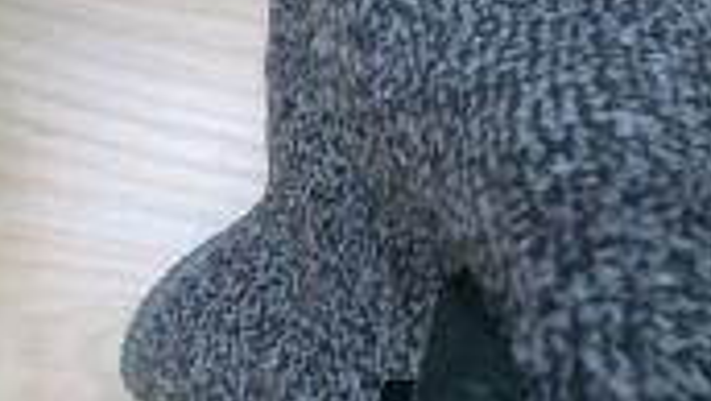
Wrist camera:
* **nearest to cam (the surface at <320, 51>|the surface at <696, 295>):** the surface at <696, 295>
* **the surface at <142, 138> distance to camera:** 20 centimeters
* **Distance (the surface at <696, 295>, the surface at <31, 336>):** 14 centimeters
